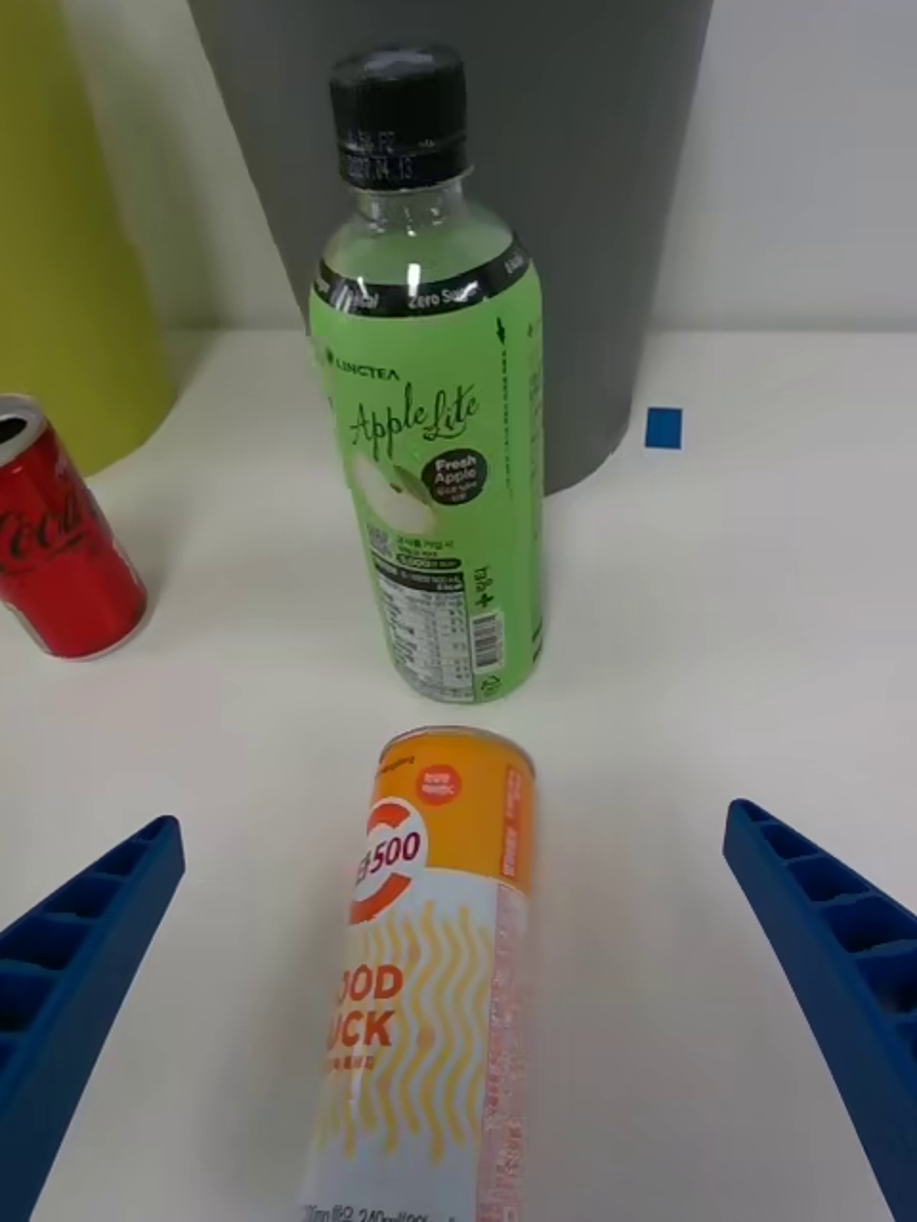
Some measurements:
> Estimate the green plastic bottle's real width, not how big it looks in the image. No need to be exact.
2 inches.
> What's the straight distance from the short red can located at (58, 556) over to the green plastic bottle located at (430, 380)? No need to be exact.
7 inches.
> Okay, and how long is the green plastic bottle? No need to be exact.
8 inches.
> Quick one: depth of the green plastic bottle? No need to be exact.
7 inches.
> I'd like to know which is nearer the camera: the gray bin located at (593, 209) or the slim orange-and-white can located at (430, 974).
The slim orange-and-white can.
